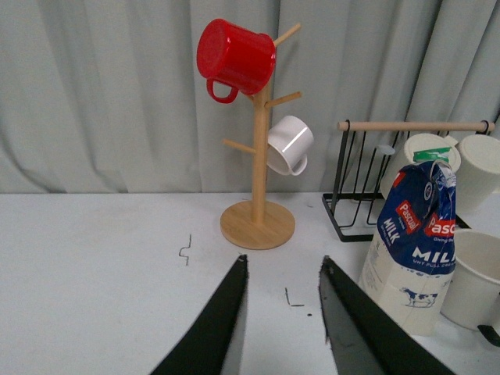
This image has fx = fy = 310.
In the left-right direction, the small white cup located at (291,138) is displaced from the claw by 5.3 cm to the right.
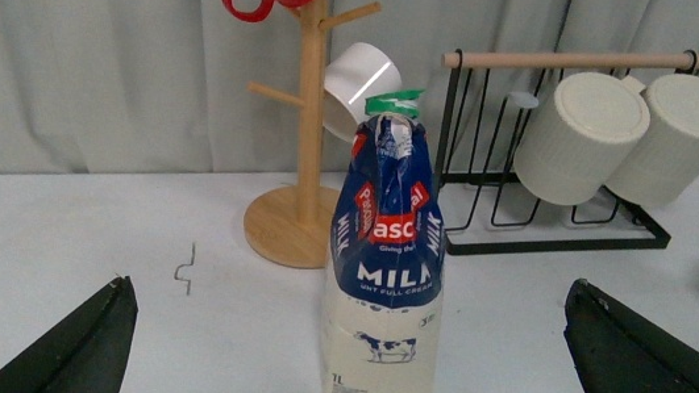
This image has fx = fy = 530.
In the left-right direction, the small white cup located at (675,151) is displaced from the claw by 30.1 cm to the right.
